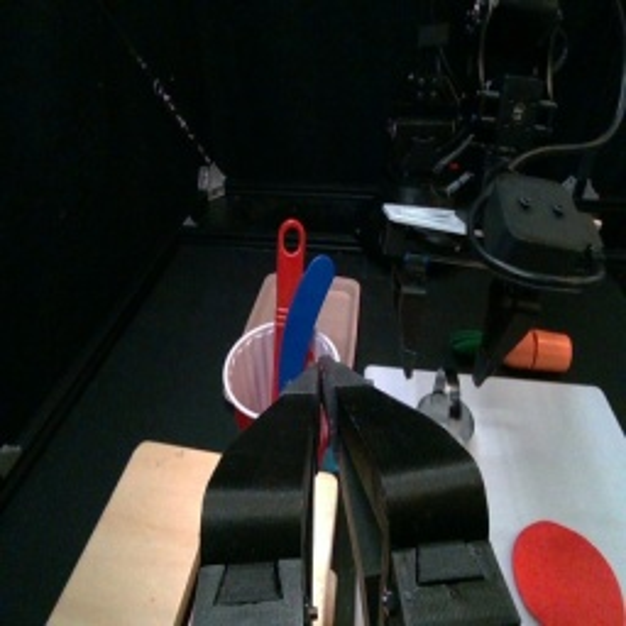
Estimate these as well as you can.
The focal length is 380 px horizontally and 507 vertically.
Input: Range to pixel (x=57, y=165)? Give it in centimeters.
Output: Approximately 49.9 centimeters.
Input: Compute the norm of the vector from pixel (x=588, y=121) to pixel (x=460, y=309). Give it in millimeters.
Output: Approximately 426 millimeters.
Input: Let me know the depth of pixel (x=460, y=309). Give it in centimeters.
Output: Approximately 53.7 centimeters.
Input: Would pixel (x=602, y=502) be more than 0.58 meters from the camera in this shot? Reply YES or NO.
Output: NO.
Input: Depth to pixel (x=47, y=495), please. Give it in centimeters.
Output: Approximately 40.8 centimeters.
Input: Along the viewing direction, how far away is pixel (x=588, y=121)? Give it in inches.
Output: Approximately 27.4 inches.
